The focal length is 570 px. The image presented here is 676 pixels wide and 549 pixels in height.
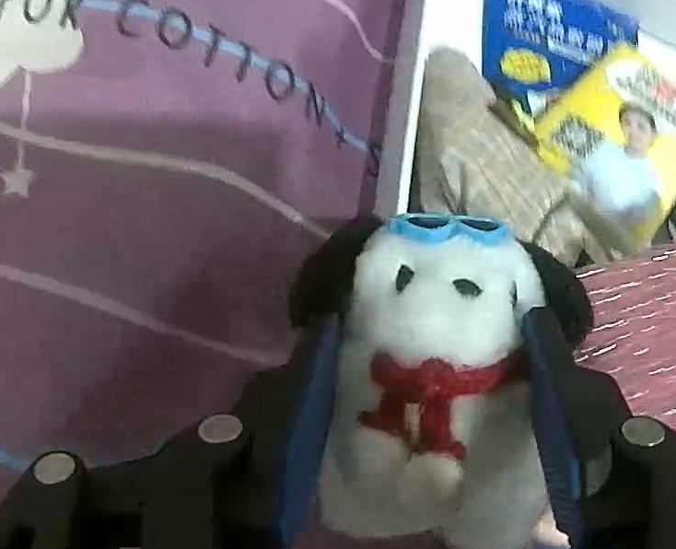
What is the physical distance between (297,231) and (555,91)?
148 mm

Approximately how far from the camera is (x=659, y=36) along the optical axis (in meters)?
0.270

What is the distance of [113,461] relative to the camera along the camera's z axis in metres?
0.135

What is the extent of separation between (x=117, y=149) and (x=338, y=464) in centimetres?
10.3

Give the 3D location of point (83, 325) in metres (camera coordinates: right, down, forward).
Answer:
(-0.067, 0.015, 0.137)

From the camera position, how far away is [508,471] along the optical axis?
0.106 meters

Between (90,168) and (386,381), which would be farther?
(90,168)

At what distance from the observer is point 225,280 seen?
16.1 cm

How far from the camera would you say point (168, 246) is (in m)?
0.152

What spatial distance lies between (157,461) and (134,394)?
0.070 m

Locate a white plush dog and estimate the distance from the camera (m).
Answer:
(425,460), 0.104 m

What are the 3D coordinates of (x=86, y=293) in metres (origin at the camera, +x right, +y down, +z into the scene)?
(-0.067, 0.007, 0.140)

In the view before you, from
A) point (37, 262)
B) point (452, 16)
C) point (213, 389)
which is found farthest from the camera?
point (452, 16)

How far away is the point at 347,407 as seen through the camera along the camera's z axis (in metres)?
0.113

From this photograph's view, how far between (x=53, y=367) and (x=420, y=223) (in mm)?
99

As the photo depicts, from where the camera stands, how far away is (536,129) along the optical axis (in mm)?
218

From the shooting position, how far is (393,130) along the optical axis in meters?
0.198

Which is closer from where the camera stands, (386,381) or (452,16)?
(386,381)
